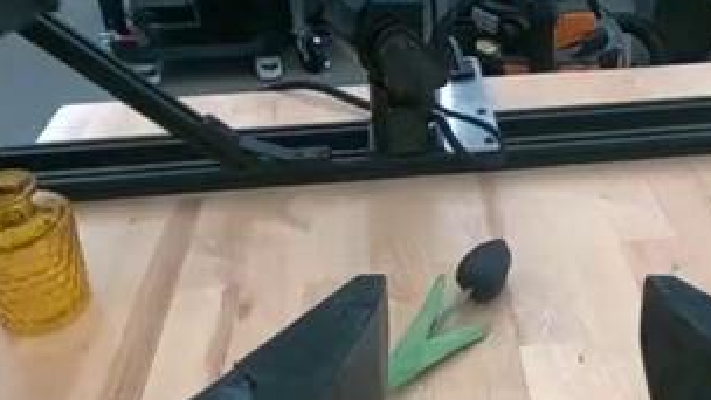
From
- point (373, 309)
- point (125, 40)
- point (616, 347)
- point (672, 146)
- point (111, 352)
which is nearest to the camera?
point (373, 309)

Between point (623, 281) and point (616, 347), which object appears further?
point (623, 281)

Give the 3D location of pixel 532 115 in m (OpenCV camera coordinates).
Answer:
(0.166, -0.079, 0.691)

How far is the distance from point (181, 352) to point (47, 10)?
0.740ft

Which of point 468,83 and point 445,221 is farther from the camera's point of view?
point 468,83

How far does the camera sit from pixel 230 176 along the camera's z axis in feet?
2.187

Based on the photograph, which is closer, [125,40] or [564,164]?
[564,164]

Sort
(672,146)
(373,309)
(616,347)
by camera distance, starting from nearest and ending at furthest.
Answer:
1. (373,309)
2. (616,347)
3. (672,146)

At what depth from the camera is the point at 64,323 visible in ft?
1.798

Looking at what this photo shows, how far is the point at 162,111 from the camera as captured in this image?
0.632m

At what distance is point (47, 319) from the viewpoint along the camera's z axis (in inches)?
21.31

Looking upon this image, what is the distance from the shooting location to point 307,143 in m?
0.695

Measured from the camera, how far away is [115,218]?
652mm

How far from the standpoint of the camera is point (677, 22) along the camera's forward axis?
2.184 m

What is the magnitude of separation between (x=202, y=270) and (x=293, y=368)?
0.519m

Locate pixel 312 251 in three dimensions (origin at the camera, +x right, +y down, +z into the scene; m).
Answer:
(-0.031, 0.039, 0.588)

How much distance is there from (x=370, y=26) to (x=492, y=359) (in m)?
0.270

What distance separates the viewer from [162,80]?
2887 mm

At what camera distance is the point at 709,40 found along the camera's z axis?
2082 mm

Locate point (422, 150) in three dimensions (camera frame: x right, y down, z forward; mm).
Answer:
(60, -43, 655)

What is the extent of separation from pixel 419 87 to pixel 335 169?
0.105m

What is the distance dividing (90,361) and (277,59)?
246.0cm

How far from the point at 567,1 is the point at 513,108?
3.918 feet
